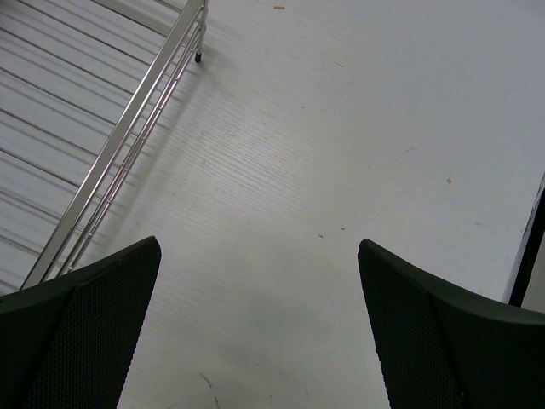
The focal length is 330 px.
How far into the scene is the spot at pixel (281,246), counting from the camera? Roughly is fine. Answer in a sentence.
Relative to the camera, the spot at pixel (281,246) sits at a depth of 31 centimeters.
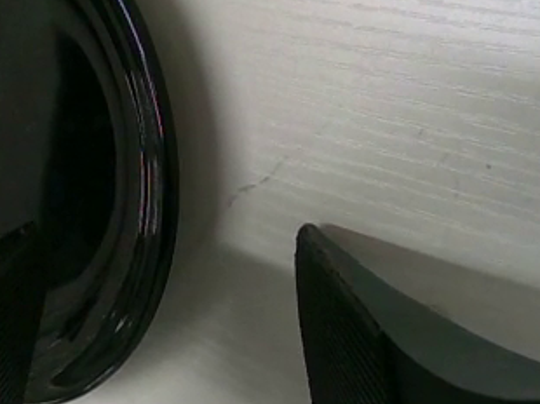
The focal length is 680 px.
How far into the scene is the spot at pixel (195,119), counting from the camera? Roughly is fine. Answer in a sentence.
Relative to the camera, the spot at pixel (195,119) sits at a depth of 16 centimeters.
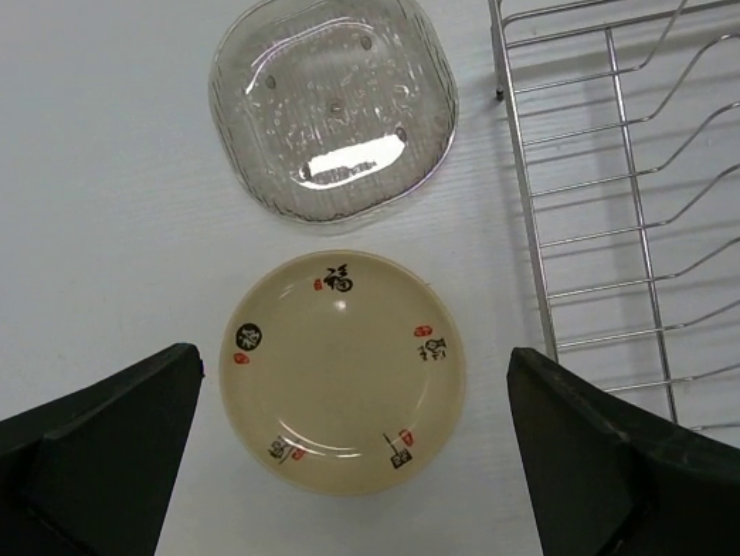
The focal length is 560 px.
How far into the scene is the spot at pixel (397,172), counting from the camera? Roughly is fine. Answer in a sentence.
Relative to the camera, the spot at pixel (397,172) sits at a depth of 35 centimeters.
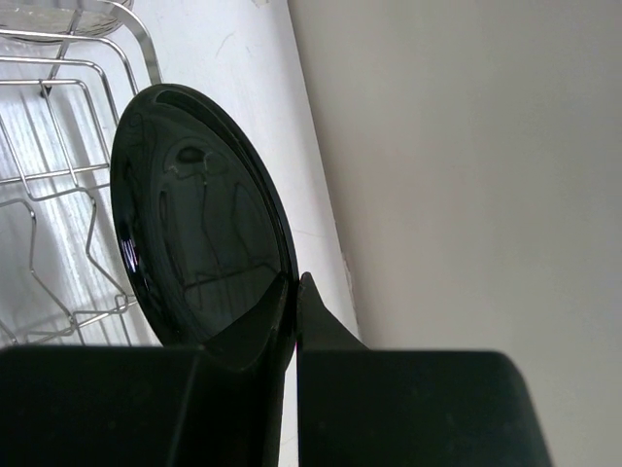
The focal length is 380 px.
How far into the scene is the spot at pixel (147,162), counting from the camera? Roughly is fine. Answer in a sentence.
Relative to the camera, the spot at pixel (147,162) sits at a depth of 19 centimeters.
